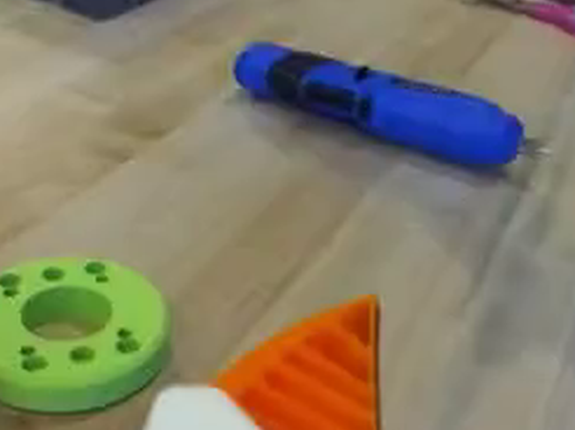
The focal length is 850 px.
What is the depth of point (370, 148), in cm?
59.4
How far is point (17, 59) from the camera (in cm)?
60.1
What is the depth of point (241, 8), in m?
0.754
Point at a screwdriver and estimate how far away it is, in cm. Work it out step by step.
Pixel: (375, 99)
Edge pixels: (235, 70), (524, 145)
Size in the image = √((524 - 235)² + (145 - 70)²) = 299 px
True size ≈ 21.0 cm
Depth = focal length · true size / size in the image = 850 · 21.0 / 299 = 59.7 cm
